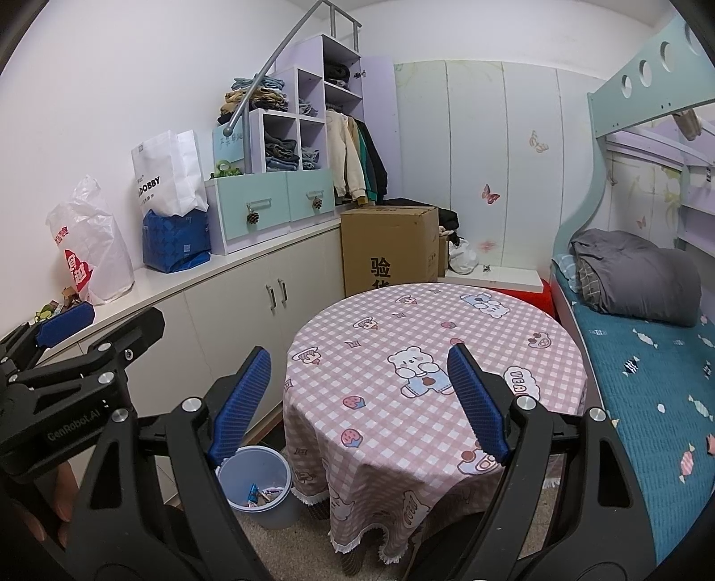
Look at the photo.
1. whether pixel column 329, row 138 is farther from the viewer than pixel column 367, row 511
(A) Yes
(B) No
A
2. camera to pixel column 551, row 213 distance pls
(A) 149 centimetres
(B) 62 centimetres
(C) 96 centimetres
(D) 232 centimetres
A
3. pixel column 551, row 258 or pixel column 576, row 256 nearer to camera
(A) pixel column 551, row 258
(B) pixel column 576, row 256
B
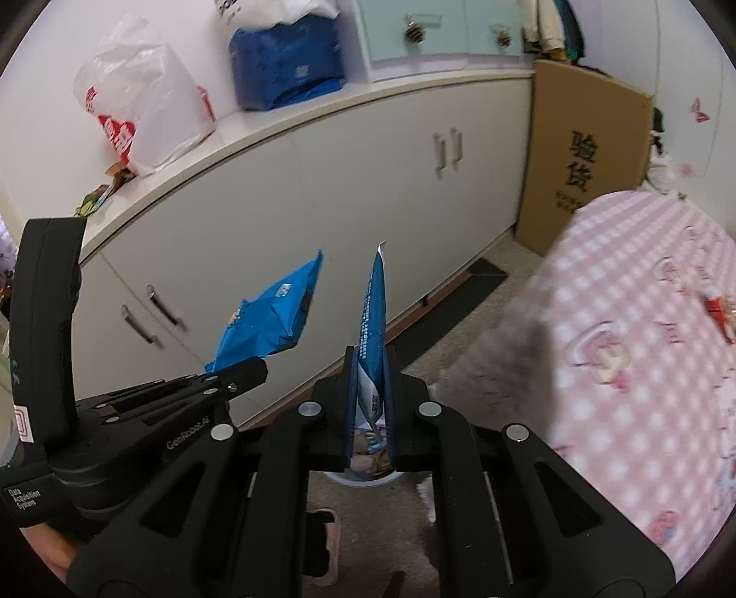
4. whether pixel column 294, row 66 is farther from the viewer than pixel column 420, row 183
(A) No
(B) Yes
A
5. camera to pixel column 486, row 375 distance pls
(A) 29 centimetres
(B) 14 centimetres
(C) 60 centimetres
A
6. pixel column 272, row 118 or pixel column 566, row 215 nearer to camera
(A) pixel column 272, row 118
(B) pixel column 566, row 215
A
